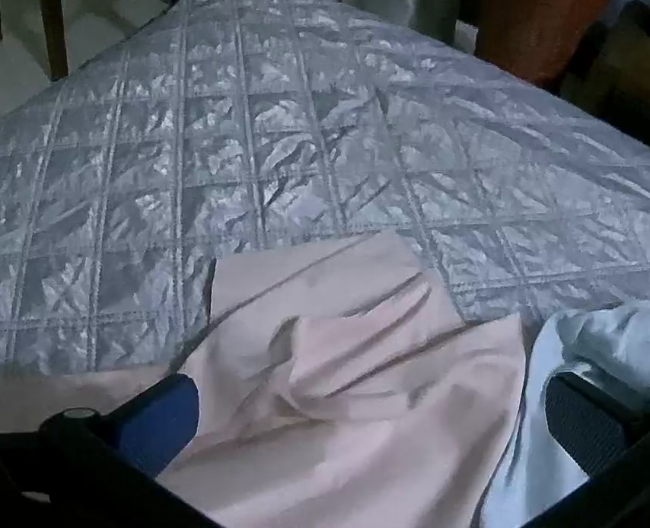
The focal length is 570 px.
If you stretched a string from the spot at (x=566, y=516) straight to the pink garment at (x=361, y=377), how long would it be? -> The Euclidean distance from the spot at (x=566, y=516) to the pink garment at (x=361, y=377) measures 21.3 centimeters.
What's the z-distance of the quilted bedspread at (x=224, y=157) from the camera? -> The quilted bedspread at (x=224, y=157) has a depth from the camera of 38.9 centimeters.
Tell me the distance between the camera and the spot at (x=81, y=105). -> Measured from the camera, the spot at (x=81, y=105) is 41.9 centimeters away.
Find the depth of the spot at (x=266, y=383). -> The camera's distance to the spot at (x=266, y=383) comes out to 24.6 centimeters.
